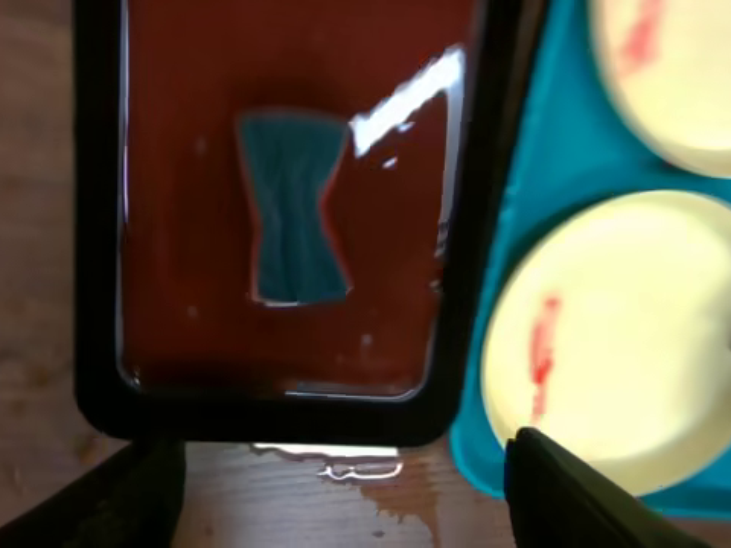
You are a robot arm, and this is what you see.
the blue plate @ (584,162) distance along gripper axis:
19.9 cm.
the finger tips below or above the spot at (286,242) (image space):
Below.
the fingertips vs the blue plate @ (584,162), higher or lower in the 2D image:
Lower.
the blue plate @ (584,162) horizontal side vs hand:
Right.
